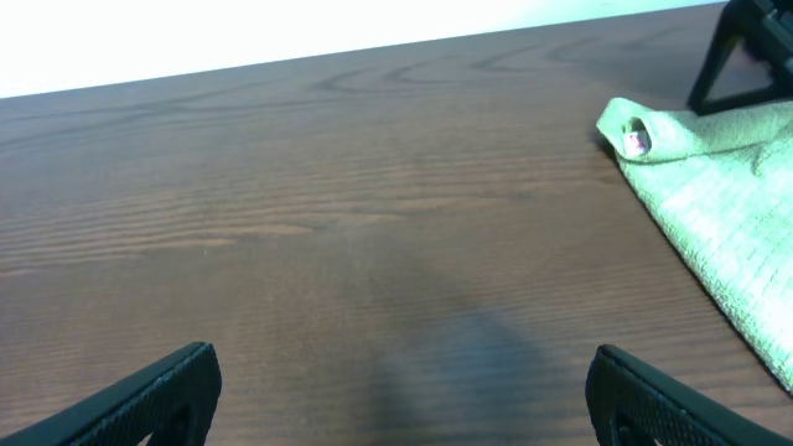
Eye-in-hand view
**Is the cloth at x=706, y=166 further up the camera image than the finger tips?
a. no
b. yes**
b

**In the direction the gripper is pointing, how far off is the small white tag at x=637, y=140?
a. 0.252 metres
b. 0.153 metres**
a

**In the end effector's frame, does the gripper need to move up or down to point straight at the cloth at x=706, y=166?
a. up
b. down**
b

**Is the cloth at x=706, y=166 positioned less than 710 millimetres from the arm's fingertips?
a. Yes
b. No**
a

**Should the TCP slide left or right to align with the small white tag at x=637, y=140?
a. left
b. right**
b

